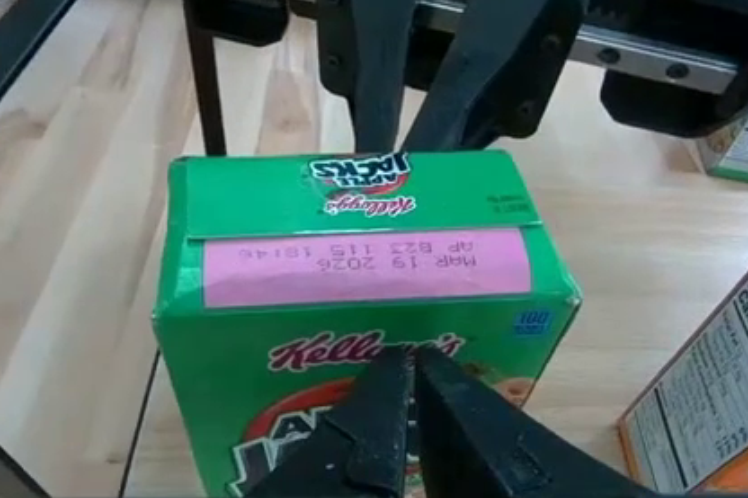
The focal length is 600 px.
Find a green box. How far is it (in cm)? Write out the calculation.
Position in the image: (279, 220)
Opposite edges: (160, 343), (538, 219)
Size in the image = √((538 − 160)² + (343 − 219)²) = 398 px
Physical size ≈ 7.0 cm
Distance = focal length × physical size / size in the image = 600 × 7.0 / 398 = 10.6 cm
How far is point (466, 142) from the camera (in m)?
0.169
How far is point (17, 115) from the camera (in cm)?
38.2
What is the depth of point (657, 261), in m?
0.282
